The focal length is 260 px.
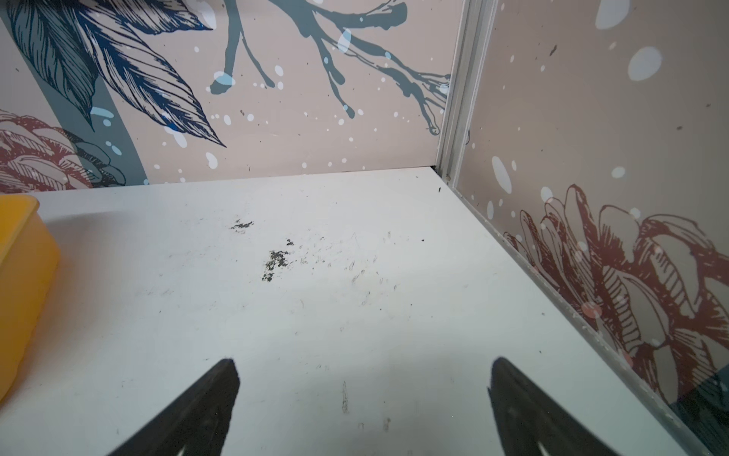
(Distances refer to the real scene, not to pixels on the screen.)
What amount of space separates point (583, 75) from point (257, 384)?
0.403m

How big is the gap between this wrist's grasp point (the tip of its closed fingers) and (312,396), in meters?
0.123

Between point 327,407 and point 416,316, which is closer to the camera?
point 327,407

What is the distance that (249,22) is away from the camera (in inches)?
14.97

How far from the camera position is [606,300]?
0.876ft

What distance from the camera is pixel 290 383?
19.6 centimetres

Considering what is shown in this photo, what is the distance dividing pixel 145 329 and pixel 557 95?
47.6 centimetres

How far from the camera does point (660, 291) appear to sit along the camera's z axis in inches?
8.69

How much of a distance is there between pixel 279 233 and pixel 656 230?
1.248 feet

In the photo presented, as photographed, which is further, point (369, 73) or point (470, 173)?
point (470, 173)

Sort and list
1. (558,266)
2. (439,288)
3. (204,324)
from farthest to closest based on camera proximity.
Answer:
1. (558,266)
2. (439,288)
3. (204,324)

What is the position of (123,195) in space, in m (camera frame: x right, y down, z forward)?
(-0.380, -0.042, 0.405)

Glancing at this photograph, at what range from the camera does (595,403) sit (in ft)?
0.622

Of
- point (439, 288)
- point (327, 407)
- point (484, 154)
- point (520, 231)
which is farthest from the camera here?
point (484, 154)

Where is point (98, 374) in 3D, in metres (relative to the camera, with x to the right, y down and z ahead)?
(-0.206, 0.109, 0.198)

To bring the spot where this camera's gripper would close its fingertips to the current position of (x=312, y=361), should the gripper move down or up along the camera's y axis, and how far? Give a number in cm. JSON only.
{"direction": "down", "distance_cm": 5.5}

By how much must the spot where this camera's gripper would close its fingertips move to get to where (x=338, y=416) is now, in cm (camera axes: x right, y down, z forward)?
(-1.7, 7.6, 8.6)

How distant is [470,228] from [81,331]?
0.426 meters

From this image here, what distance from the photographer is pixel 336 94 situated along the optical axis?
1.477ft

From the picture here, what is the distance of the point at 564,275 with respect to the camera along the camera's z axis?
1.024 feet

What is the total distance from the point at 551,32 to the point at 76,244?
0.607 meters

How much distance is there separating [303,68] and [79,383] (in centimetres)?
43.7

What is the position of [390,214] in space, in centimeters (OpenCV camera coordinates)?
(4.0, -1.3, 37.7)

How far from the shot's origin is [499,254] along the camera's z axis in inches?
12.35

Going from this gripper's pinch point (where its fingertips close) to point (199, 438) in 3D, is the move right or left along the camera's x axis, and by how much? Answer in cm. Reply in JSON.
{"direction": "left", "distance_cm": 4.8}

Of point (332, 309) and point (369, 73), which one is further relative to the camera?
point (369, 73)

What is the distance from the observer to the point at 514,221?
0.383 metres
